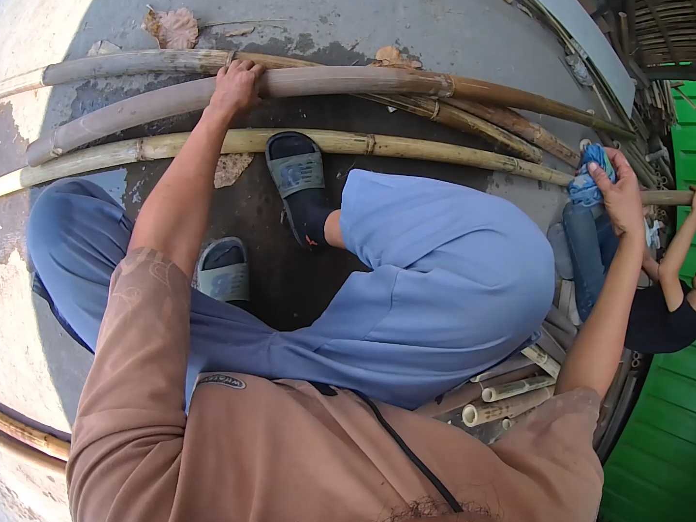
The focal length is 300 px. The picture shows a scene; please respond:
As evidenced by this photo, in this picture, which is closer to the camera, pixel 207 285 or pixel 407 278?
pixel 407 278

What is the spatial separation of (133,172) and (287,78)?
0.40m

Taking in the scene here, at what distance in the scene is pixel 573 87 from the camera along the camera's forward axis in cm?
116.4

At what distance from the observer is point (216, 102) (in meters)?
0.41

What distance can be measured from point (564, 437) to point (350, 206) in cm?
41.8

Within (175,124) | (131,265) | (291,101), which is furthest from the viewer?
(291,101)

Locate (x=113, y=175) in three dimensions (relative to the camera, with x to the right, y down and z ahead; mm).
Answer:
(-557, -200, 517)

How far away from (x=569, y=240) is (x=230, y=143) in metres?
1.25

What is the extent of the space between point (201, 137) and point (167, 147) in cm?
23.2

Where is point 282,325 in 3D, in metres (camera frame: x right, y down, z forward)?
(-0.158, 0.153, 0.690)

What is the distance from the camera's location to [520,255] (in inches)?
8.27

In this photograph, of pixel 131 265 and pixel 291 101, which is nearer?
pixel 131 265

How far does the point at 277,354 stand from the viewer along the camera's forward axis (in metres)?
0.37

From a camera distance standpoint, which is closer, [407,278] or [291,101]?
[407,278]

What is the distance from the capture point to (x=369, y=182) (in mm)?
399

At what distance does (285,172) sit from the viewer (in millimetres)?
593

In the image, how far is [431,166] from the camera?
0.79 metres

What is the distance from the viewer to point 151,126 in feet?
1.73

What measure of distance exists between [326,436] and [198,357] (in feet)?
0.61

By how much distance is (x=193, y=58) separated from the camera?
1.601 feet

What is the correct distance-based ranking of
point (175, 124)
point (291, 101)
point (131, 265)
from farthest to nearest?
point (291, 101)
point (175, 124)
point (131, 265)

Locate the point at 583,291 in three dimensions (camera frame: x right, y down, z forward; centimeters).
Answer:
(101.7, 13.3, 98.9)

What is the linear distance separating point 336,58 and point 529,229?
715 mm
